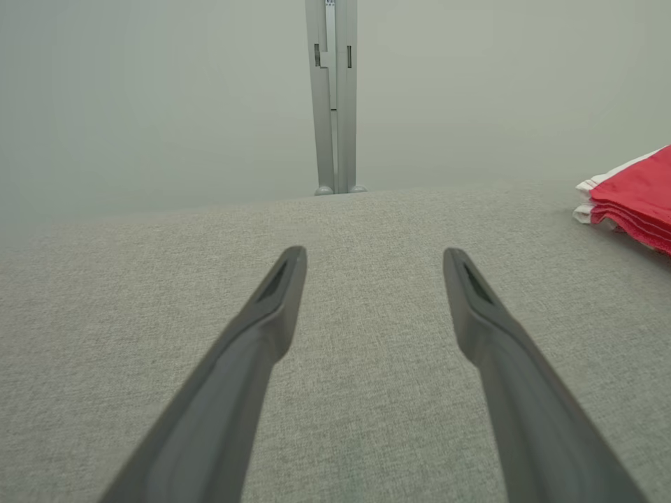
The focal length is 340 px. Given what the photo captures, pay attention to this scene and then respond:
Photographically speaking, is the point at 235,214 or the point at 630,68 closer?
the point at 235,214

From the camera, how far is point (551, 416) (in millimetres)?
59

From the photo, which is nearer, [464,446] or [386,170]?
[464,446]

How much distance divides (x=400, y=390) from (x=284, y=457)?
0.065 m

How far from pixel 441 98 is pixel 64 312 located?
0.656m

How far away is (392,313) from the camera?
22.3cm

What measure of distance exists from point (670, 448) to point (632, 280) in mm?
135

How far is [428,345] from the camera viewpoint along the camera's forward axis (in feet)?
0.660

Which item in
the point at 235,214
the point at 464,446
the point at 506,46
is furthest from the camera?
the point at 506,46

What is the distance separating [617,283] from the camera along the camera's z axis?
9.35 inches

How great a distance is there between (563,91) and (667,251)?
58.7cm

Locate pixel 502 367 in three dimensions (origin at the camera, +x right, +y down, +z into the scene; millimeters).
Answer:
(37, 25, 72)

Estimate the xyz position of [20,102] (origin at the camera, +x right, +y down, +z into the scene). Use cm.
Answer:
(-50.4, -23.9, 55.2)

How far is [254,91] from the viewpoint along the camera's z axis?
60.0 cm

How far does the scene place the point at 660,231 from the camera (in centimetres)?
25.2

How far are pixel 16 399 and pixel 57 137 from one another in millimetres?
572

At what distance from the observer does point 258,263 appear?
0.901ft

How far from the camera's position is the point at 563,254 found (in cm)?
27.0

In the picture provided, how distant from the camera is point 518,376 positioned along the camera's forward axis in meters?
0.068

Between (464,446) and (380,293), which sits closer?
(464,446)

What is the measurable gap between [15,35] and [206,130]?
292 millimetres

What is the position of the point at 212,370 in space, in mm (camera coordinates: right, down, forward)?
(-23, 22, 67)

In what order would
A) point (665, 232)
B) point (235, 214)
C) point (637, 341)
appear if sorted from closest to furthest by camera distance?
point (637, 341) < point (665, 232) < point (235, 214)
